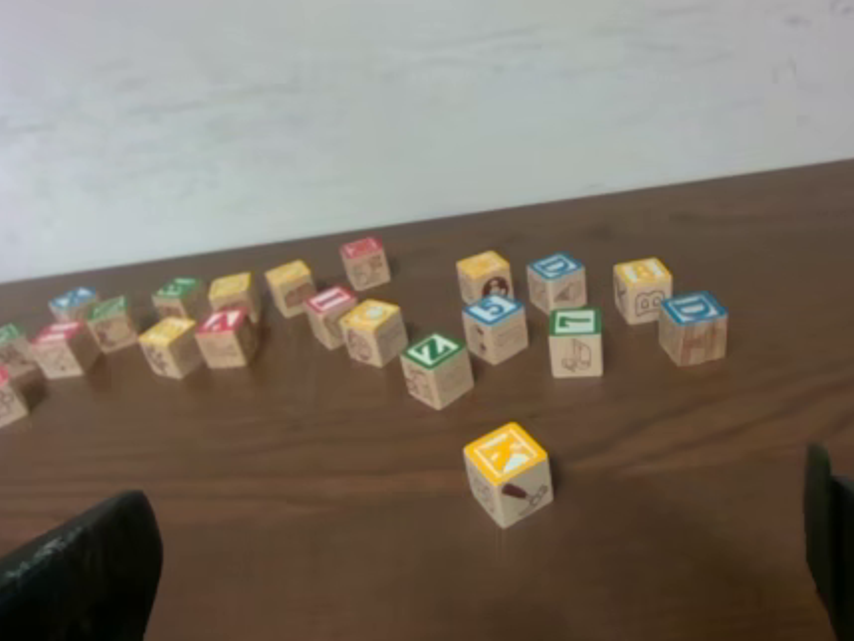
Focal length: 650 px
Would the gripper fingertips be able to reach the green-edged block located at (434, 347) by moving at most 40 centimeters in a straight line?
Yes
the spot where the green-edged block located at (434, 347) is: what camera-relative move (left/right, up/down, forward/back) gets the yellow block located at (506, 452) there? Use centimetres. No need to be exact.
4 centimeters to the left / 4 centimeters up / 8 centimeters forward
